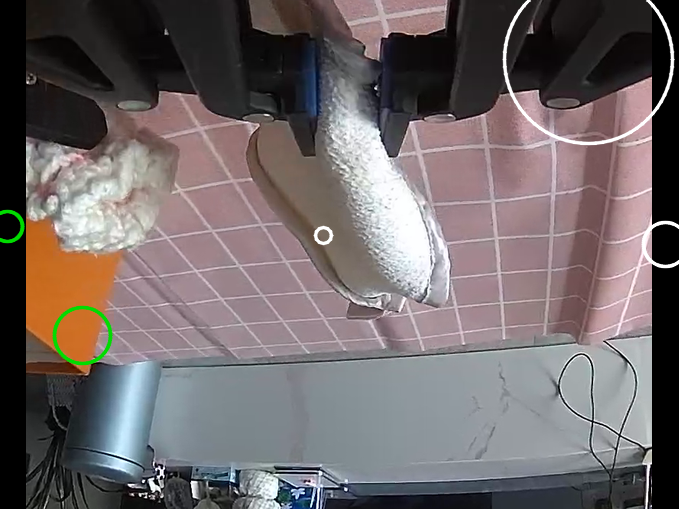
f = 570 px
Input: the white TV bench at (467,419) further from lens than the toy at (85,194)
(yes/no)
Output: Yes.
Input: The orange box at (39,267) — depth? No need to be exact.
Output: 0.29 metres.
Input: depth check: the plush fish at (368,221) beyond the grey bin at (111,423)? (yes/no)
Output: No.
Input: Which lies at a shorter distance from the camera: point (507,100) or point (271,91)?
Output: Point (271,91).
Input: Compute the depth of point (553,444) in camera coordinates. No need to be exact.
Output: 1.32 metres.
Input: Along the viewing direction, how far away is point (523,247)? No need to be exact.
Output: 0.40 metres.
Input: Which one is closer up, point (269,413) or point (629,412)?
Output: Point (629,412).
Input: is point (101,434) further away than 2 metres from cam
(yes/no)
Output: No.
